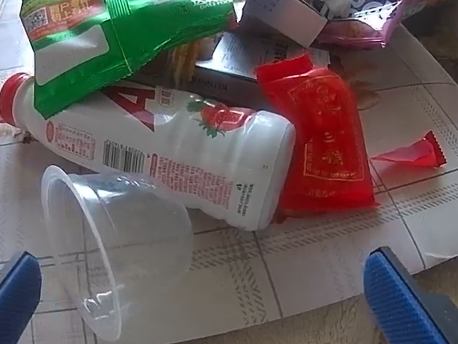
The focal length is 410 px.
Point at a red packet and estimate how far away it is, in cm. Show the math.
Location: (324, 139)
Edge pixels: (302, 54), (328, 212)
Apparent size = √((328 - 302)² + (212 - 54)²) = 160 px
Actual size ≈ 10.4 cm
Distance = focal length × actual size / apparent size = 410 × 10.4 / 160 = 26.6 cm
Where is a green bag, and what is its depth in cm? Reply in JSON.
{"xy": [109, 20], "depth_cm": 22.7}
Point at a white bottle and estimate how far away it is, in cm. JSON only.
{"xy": [175, 146], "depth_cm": 21.0}
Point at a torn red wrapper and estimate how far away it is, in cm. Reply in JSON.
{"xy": [410, 156], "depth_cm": 28.1}
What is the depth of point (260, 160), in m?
0.20
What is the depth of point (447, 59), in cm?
121.5
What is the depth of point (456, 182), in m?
0.27
